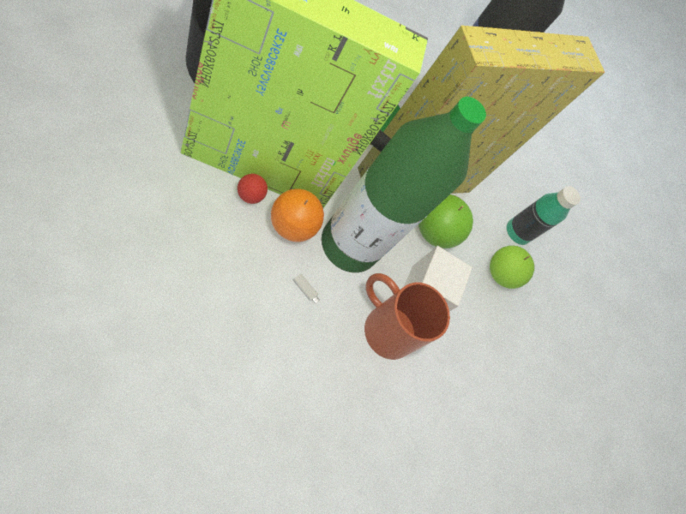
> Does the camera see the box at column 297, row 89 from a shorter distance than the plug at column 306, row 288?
Yep.
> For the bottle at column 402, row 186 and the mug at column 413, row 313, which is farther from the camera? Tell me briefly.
The mug is farther.
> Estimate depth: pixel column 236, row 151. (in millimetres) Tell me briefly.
Depth: 729 millimetres.
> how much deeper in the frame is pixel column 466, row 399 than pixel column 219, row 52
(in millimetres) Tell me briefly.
Around 183 millimetres deeper.
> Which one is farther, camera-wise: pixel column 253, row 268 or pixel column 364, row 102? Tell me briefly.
pixel column 253, row 268
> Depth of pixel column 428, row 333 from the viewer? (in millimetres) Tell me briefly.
The camera is 738 millimetres from pixel column 428, row 333.
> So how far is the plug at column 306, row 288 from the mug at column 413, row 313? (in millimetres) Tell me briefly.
My estimate is 148 millimetres.
